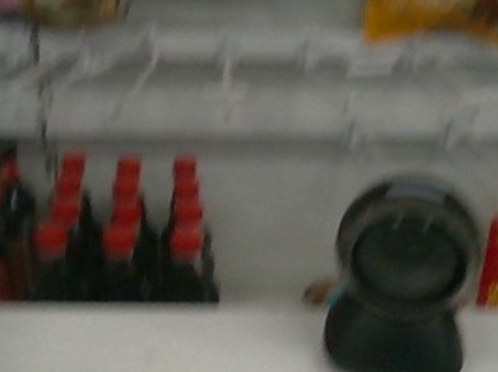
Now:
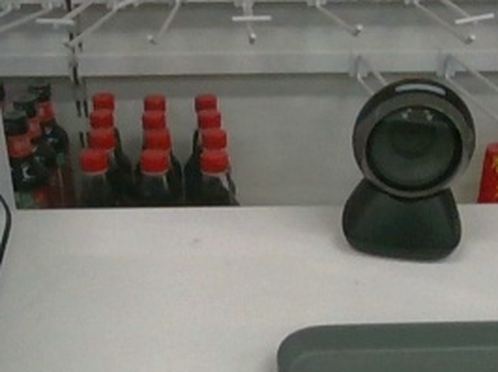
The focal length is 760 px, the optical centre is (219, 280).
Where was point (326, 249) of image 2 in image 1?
[303, 371]
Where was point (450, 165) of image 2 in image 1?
[451, 281]
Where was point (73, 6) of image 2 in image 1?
[42, 61]
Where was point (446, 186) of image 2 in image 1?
[445, 302]
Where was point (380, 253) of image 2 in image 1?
out of view
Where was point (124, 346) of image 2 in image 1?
out of view
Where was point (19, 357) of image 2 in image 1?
out of view
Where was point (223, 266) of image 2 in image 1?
out of view
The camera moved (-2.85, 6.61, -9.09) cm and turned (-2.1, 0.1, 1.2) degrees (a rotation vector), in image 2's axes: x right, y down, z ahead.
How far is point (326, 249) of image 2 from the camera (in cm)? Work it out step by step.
Match in image 1: (303, 371)
Lens distortion: small
Corrected for the turn = (303, 371) rotated by (2.1, -0.1, -1.2) degrees = (303, 341)
Shift in y = 341 - 249 = 92 px
Pixels from centre = 341 - 280 = 61 px
Depth = (focal length · move down - pixels from centre · move ahead) / shift = (760 · 6.61 - 61 · (-9.09)) / 92 = (5023.6 - (-554.49)) / 92 = 5578.09 / 92 = 60.6 cm
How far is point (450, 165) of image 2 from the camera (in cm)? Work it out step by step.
Match in image 1: (451, 281)
Lens distortion: small
Corrected for the turn = (451, 281) rotated by (2.1, -0.1, -1.2) degrees = (449, 248)
Shift in y = 248 - 165 = 83 px
Pixels from centre = 248 - 280 = -32 px
Depth = (focal length · move down - pixels from centre · move ahead) / shift = (760 · 6.61 - (-32) · (-9.09)) / 83 = (5023.6 - 290.88) / 83 = 4732.72 / 83 = 57.0 cm
